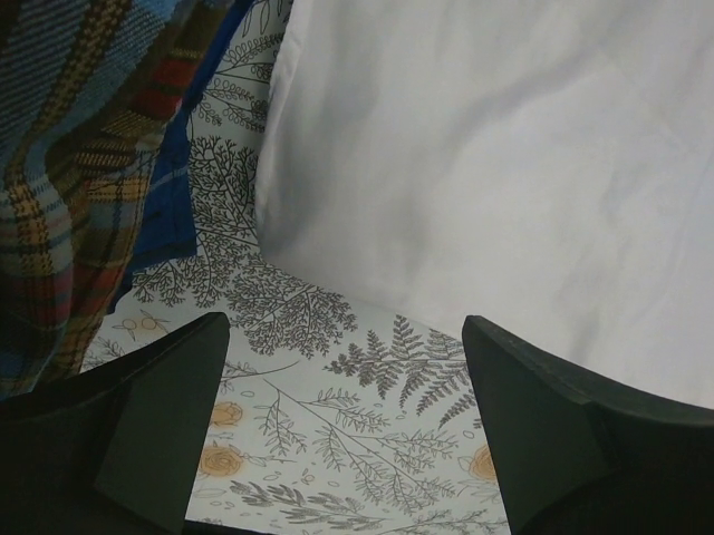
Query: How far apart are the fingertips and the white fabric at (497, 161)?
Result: 10 cm
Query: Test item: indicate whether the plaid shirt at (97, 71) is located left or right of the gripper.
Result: Left
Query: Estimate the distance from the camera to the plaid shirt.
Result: 8 cm
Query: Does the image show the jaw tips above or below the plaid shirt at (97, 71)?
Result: Below
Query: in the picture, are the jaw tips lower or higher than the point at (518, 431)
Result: Higher
